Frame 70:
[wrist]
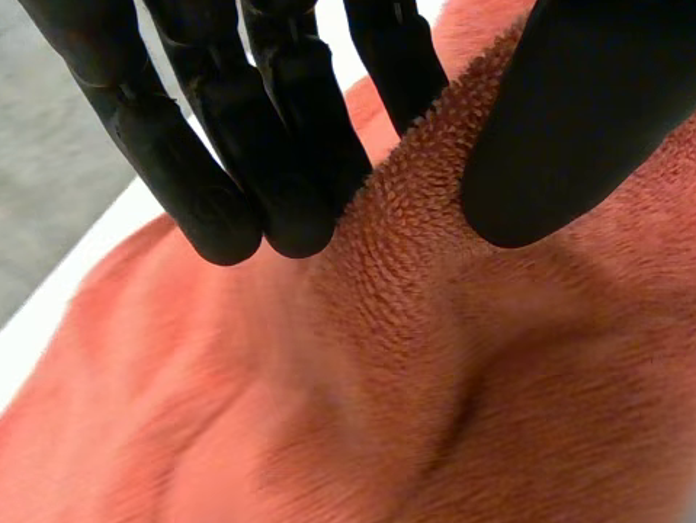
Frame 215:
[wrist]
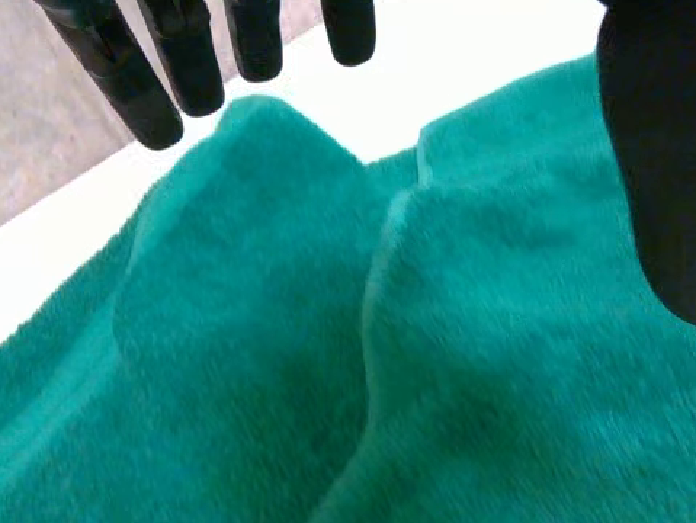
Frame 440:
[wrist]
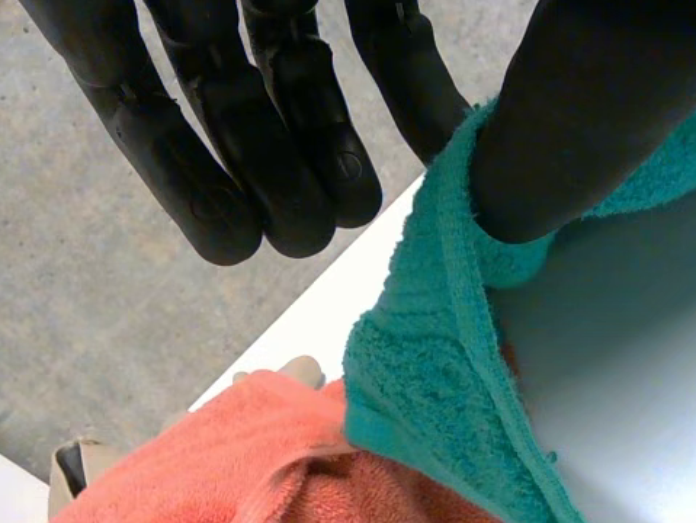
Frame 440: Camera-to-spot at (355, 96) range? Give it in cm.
64.1 cm

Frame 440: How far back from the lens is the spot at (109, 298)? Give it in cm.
59.6 cm

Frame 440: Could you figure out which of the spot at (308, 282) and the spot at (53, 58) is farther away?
the spot at (308, 282)

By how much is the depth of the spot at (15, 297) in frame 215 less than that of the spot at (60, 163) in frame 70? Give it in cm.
8.4 cm

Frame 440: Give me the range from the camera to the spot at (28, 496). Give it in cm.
56.7 cm

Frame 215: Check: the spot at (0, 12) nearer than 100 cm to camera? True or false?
true

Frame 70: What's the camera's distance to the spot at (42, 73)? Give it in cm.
52.9 cm

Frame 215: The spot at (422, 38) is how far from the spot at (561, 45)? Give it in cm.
17.1 cm

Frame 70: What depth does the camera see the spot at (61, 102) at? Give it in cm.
54.0 cm

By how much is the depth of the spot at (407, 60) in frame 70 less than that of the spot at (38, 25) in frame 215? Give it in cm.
44.0 cm

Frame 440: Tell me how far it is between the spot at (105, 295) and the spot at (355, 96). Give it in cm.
34.3 cm

